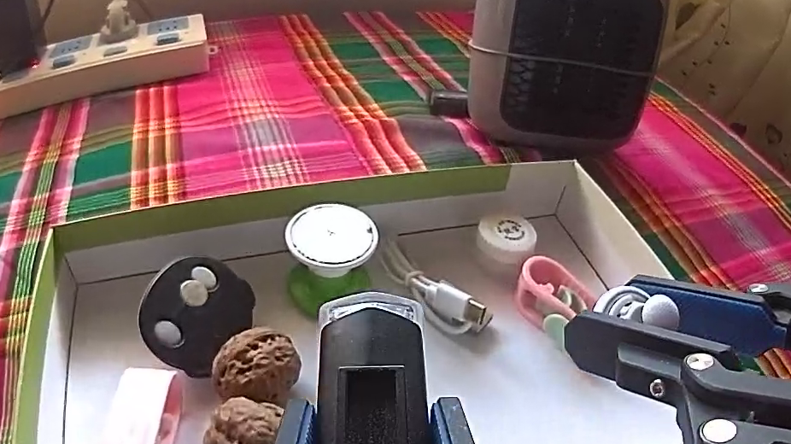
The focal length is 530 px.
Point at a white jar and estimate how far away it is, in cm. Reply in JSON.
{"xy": [506, 240], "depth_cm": 21.9}
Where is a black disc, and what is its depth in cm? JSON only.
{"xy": [192, 311], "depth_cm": 18.0}
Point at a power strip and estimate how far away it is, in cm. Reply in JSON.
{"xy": [63, 72], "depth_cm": 31.3}
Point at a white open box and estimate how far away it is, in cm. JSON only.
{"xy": [615, 221], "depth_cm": 21.7}
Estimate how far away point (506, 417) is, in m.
0.182
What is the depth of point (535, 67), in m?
0.266
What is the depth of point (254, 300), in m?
0.198
